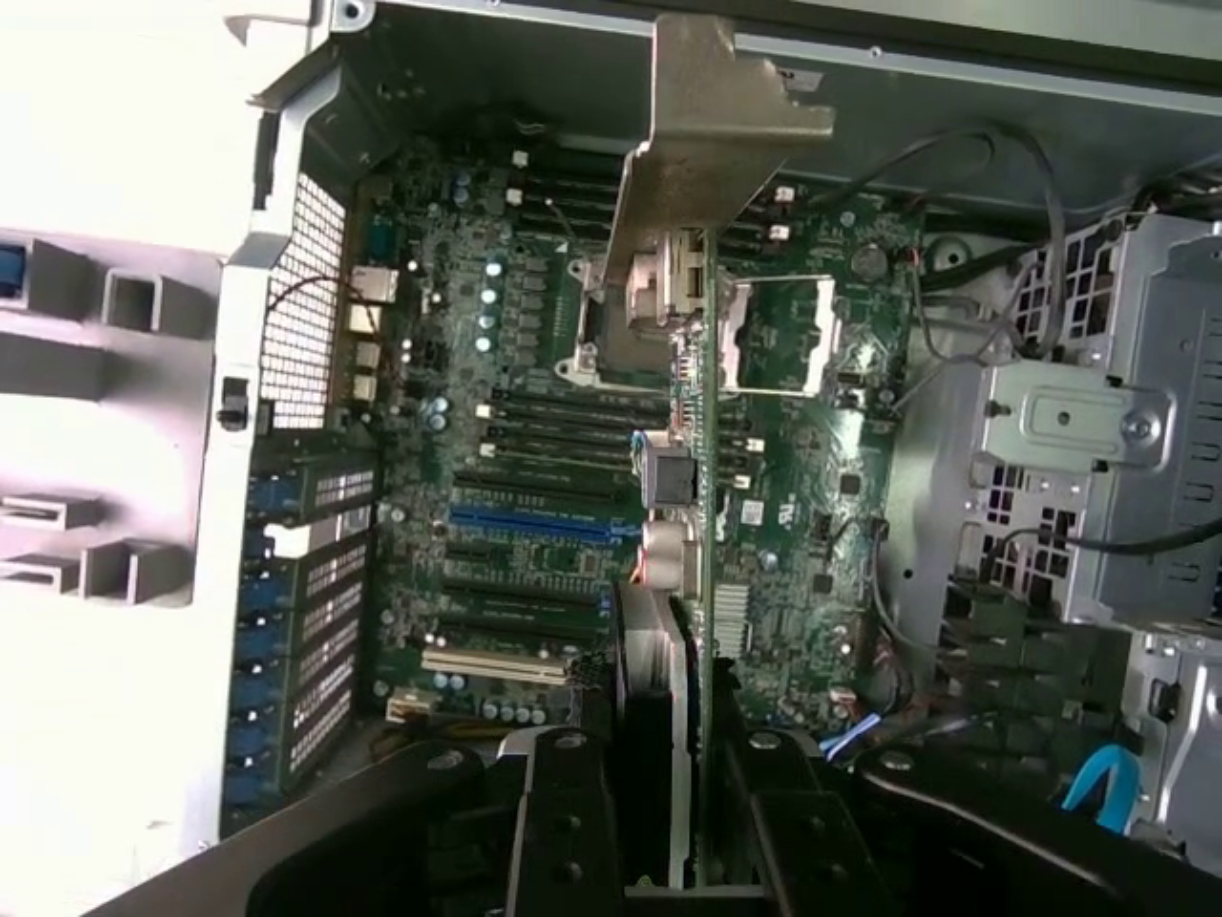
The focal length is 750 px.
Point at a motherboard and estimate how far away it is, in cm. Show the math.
Position in the image: (506, 381)
Endpoints: (368, 426), (890, 453)
Size in the image = √((890 − 368)² + (453 − 426)²) = 523 px
Actual size ≈ 29.3 cm
Distance = focal length × actual size ÷ size in the image = 750 × 29.3 ÷ 523 = 42.0 cm
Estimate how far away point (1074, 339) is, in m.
0.371
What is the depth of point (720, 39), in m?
0.099
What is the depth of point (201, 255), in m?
0.433
